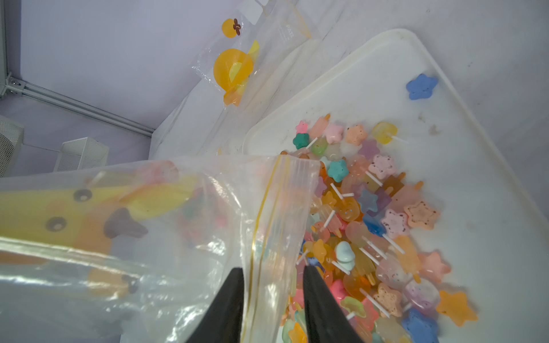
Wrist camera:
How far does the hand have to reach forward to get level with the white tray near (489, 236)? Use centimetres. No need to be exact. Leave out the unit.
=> 4
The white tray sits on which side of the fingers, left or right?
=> right
